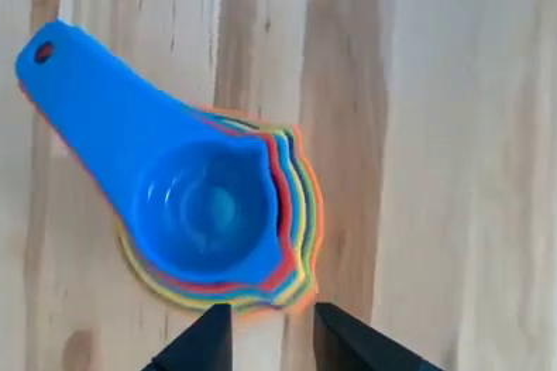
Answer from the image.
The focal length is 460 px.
**Shift the hand to face the blue cup located at x=199, y=201: how much over and up or down (mm)? Tell me briefly.**
25 millimetres left and 8 millimetres up.

**Looking down the gripper's axis, how far ahead of the tips is the blue cup located at x=199, y=201 (mm)? Tell me briefly.**
The blue cup located at x=199, y=201 is 81 millimetres ahead.

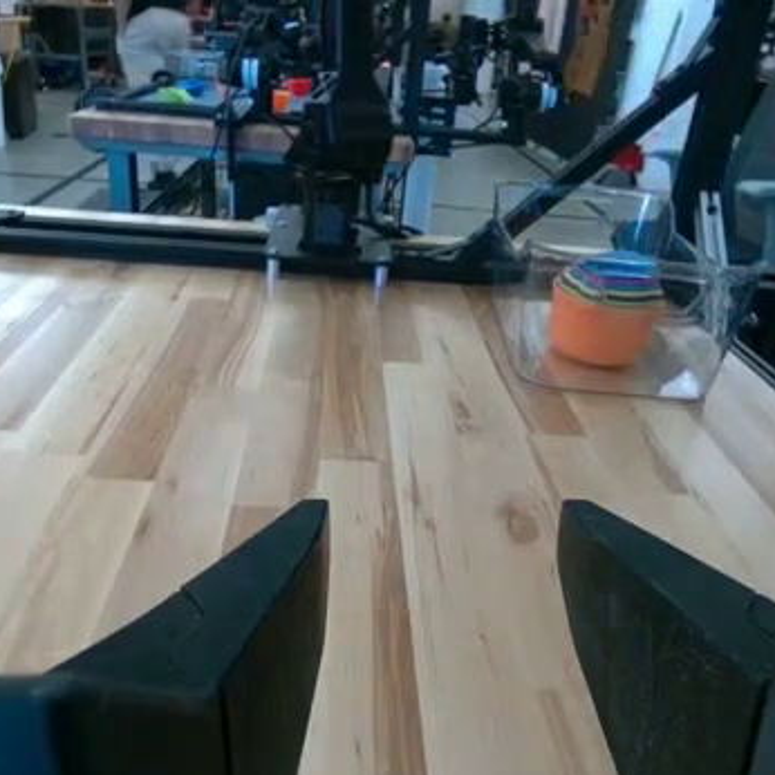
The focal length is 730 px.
**Looking down the gripper's axis, how far ahead of the tips is the measuring cups located at x=601, y=310 (mm)? Tell me briefly.**
The measuring cups located at x=601, y=310 is 403 millimetres ahead.

